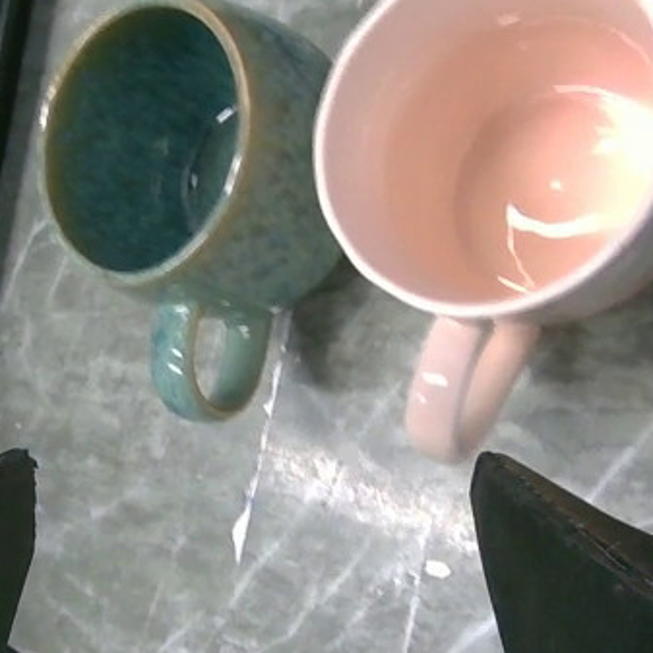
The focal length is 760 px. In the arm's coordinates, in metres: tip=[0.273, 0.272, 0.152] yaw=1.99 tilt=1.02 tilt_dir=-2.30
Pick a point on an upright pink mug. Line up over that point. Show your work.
Upright pink mug: at (508, 119)
Spot straight below the gripper: (404, 447)
Offset right in the image ~ 0.009 m
Offset up in the image ~ 0.106 m
Image right, in the arm's axes = (cos(yaw), sin(yaw)) = (cos(1.99), sin(1.99)) = (-0.407, 0.913)
Image up, in the arm's axes = (-sin(yaw), cos(yaw)) = (-0.913, -0.407)
Move = offset right * image right + offset up * image up = 0.009 * (-0.407, 0.913) + 0.106 * (-0.913, -0.407) = (-0.100, -0.035) m
Goal = tip + move = (0.273, 0.272) + (-0.100, -0.035) = (0.173, 0.237) m
Distance to move = sqrt((-0.100)**2 + (-0.035)**2) = 0.106 m
Lined up before the move (within 0.02 m)? 0.106 >= 0.02, so no
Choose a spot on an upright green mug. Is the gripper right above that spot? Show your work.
Upright green mug: at (169, 138)
Spot straight below the gripper: (404, 447)
Offset right in the image ~ -0.120 m
Offset up in the image ~ 0.116 m
Image right, in the arm's axes = (cos(yaw), sin(yaw)) = (cos(1.99), sin(1.99)) = (-0.407, 0.913)
Image up, in the arm's axes = (-sin(yaw), cos(yaw)) = (-0.913, -0.407)
Move = offset right * image right + offset up * image up = -0.120 * (-0.407, 0.913) + 0.116 * (-0.913, -0.407) = (-0.057, -0.157) m
Goal = tip + move = (0.273, 0.272) + (-0.057, -0.157) = (0.216, 0.115) m
Distance to move = sqrt((-0.057)**2 + (-0.157)**2) = 0.167 m
Lined up (within 0.02 m)? 0.167 >= 0.02, so no
